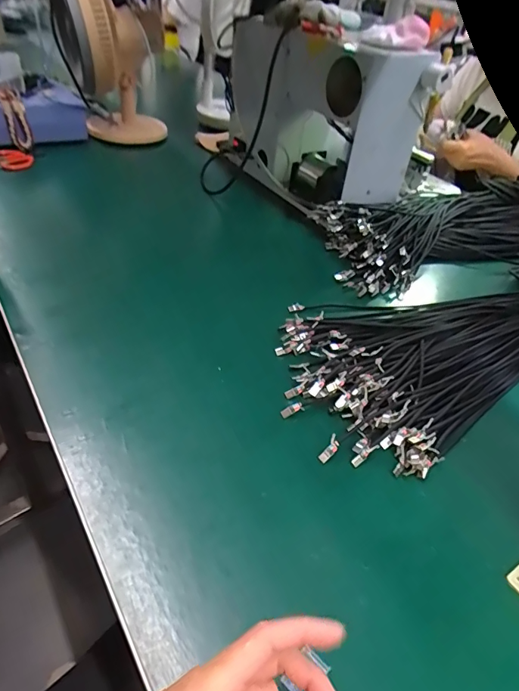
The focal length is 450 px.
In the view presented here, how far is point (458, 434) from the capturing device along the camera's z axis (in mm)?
479

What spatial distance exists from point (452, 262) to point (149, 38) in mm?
773

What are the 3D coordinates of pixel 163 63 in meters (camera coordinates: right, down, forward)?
(-0.444, -1.307, 2.067)

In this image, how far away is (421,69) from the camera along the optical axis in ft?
2.251

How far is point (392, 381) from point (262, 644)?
328mm

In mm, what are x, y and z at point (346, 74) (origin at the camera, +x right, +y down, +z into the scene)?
(136, -424, 696)

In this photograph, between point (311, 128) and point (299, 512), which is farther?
point (311, 128)

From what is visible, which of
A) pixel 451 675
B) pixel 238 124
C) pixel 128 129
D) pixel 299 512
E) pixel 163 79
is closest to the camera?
pixel 451 675

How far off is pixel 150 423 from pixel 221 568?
16.1 centimetres

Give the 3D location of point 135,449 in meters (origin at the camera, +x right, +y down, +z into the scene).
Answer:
(-0.120, 0.101, 0.433)

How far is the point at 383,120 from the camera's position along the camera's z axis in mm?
709

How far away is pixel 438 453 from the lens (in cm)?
45.0

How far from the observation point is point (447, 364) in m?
0.544

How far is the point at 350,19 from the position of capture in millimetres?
805

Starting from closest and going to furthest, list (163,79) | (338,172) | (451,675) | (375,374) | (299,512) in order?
(451,675)
(299,512)
(375,374)
(338,172)
(163,79)

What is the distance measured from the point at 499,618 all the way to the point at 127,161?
1087 millimetres

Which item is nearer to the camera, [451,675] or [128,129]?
[451,675]

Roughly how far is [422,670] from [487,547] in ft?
0.400

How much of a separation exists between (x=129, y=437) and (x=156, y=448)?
0.100 ft

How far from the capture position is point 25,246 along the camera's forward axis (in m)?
0.944

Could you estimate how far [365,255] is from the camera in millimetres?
707

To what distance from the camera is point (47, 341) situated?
52.1 cm

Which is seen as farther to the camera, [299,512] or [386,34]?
[386,34]
